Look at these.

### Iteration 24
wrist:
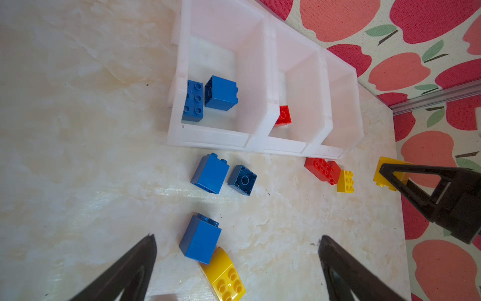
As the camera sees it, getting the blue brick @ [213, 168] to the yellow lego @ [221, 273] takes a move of 0.012m to the right, 0.111m down and 0.019m back.

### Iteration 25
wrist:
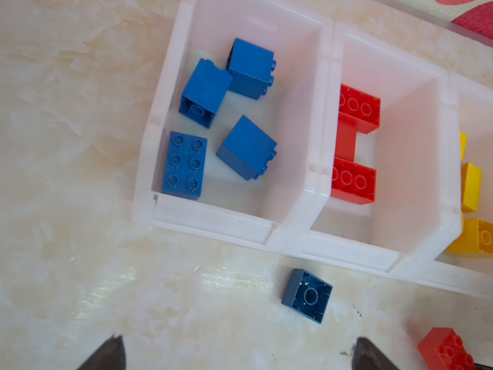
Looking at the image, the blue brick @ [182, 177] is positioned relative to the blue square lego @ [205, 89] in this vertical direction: down.
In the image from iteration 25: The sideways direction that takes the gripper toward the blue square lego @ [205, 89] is left.
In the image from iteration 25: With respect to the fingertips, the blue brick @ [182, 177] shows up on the left side of the frame.
